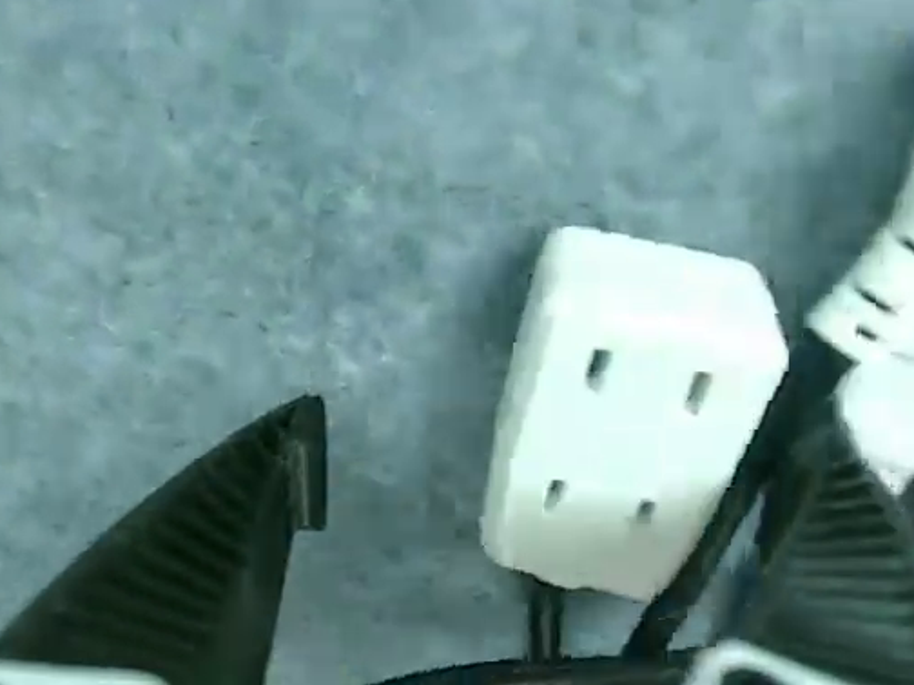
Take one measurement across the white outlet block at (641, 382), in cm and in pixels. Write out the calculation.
Actual span ≈ 4.8 cm
Edges: (588, 588), (678, 246)
Span in pixels = √((678 - 588)² + (588 - 246)²) = 354 px
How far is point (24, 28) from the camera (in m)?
0.115
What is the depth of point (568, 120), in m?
0.105
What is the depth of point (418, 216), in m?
0.114
